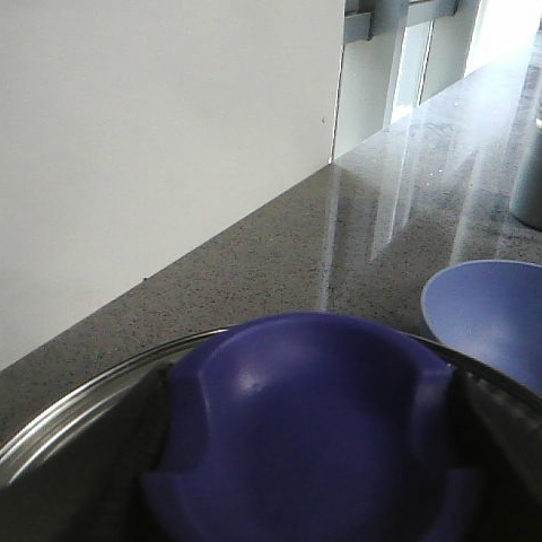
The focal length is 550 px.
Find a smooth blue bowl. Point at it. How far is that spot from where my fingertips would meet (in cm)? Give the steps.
Where the fingertips would meet: pixel (309, 406), depth: about 11.6 cm
Smooth blue bowl: pixel (306, 434), depth: about 10.9 cm
Ahead = object depth - fingertip depth = 10.9 - 11.6 = -0.7 cm
Right of the fingertips: about 0.0 cm
Down from the fingertips: about 0.3 cm
Straight-line distance = sqrt(ahead^2 + right^2 + down^2) = sqrt((-0.7)^2 + 0.0^2 + 0.3^2) = 0.8 cm
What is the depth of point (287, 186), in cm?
64.3
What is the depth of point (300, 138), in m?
0.631
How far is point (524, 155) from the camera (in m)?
0.610
